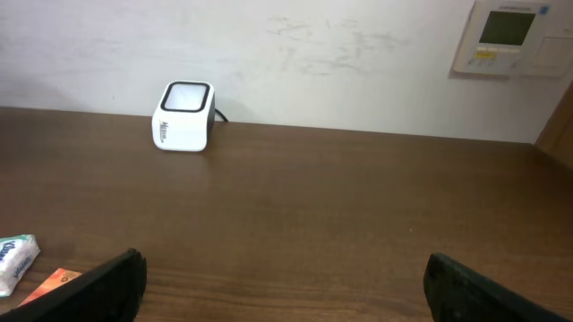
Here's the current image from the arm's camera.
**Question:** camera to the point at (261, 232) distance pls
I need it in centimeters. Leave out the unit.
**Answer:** 34

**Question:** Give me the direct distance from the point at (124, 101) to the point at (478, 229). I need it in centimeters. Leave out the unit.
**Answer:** 67

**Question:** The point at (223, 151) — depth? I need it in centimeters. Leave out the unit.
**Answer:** 51

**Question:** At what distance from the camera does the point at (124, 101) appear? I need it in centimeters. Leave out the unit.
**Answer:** 61

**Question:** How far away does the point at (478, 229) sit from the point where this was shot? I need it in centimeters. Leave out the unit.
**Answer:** 38

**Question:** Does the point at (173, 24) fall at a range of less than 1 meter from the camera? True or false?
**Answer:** True

